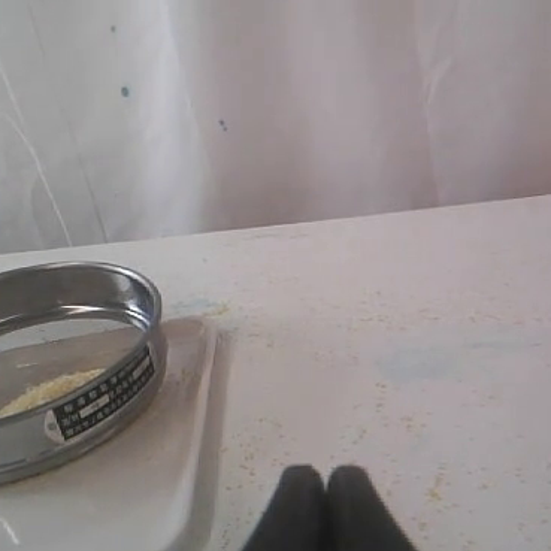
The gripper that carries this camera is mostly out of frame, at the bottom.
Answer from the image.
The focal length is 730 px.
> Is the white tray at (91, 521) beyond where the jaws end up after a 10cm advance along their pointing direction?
yep
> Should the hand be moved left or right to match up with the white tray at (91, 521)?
left
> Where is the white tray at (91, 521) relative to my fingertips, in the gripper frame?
12.0cm left, 16.9cm down, 24.6cm forward
